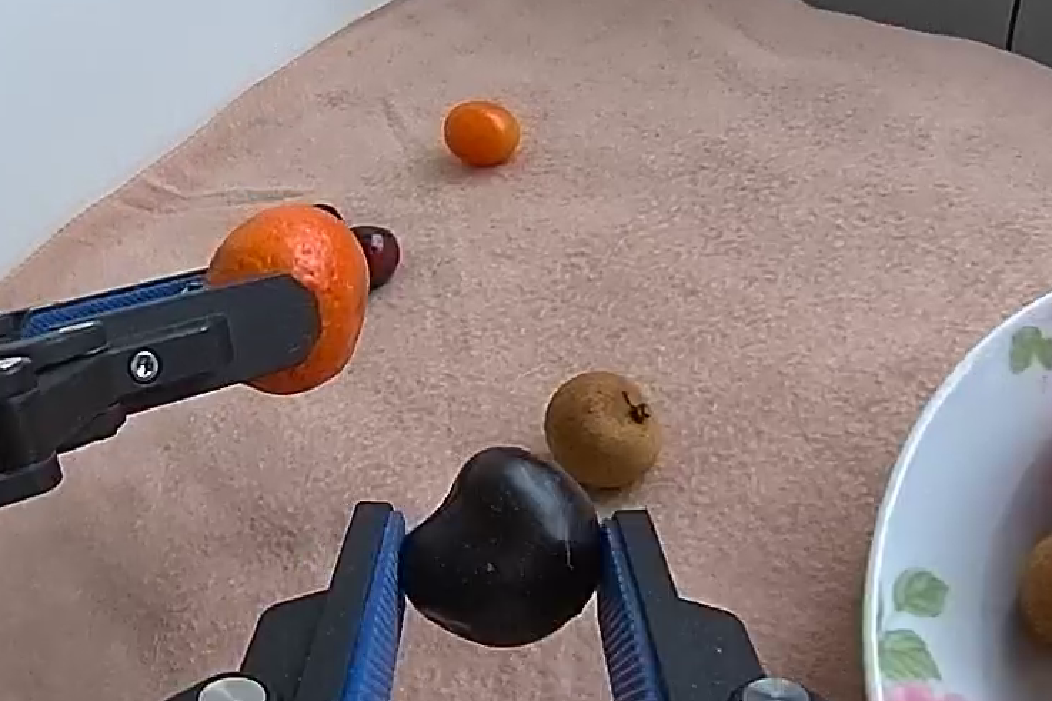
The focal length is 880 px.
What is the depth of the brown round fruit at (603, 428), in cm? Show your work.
True span ~ 2.9 cm
Endpoints: (561, 386), (646, 471)
Apparent span = sqrt((646 - 561)**2 + (471 - 386)**2) = 120 px
Distance = focal length * true span / apparent span = 880 * 2.9 / 120 = 21.3 cm
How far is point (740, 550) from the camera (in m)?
0.193
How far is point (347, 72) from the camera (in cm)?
41.3
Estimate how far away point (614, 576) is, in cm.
10.5
